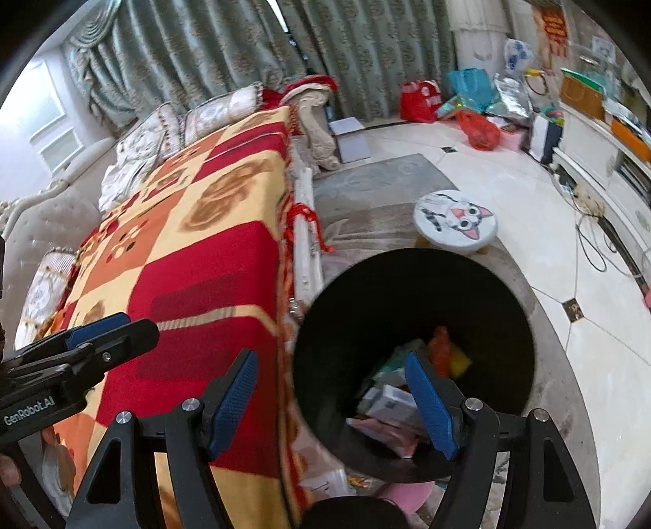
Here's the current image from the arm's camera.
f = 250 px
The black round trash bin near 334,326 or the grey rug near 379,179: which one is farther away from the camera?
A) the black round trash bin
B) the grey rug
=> B
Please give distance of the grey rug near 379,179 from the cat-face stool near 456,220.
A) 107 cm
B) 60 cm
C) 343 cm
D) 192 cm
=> B
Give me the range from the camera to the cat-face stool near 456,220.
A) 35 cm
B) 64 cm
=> B
